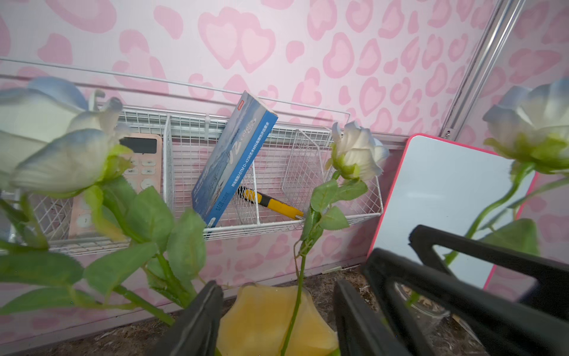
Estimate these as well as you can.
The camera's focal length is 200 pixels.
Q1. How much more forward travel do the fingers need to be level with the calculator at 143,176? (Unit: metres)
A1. 0.168 metres

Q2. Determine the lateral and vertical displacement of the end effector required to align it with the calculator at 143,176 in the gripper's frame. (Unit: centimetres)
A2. 17.3 centimetres left / 2.6 centimetres down

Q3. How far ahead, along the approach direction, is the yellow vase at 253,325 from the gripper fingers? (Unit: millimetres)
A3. 77 millimetres

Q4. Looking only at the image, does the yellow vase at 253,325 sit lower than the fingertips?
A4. yes

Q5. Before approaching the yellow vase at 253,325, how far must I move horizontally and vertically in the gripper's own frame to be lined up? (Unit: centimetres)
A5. 2.9 centimetres left / 17.0 centimetres down

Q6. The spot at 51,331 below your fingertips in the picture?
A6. yes

